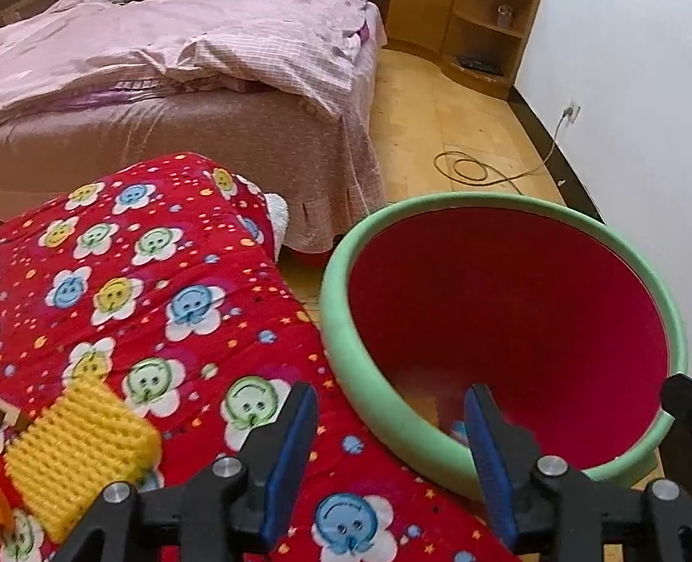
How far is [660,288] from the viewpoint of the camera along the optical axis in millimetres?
216

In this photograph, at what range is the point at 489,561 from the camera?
0.132 metres

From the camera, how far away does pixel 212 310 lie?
0.216 m

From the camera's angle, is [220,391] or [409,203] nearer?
[220,391]

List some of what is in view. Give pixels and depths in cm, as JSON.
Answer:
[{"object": "red flower-print quilt", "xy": [146, 284], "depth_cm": 22.8}]

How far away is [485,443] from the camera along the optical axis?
0.088 metres

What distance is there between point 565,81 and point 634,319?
1667 millimetres

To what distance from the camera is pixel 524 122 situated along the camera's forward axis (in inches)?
72.48

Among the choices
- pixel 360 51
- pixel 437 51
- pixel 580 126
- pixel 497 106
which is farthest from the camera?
pixel 437 51

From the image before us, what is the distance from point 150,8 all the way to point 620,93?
6.805ft

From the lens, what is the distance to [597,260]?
27.2cm

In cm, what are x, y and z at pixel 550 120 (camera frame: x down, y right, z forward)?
(-76.3, 93.2, 154.1)

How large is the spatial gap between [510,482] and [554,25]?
218.8 cm

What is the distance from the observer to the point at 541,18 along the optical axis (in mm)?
1611

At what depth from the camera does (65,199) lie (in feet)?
0.942

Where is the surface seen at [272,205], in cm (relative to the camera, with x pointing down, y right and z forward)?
(-9.3, -9.2, 47.5)

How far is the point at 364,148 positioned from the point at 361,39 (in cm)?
53.7

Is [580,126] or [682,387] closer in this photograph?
[682,387]
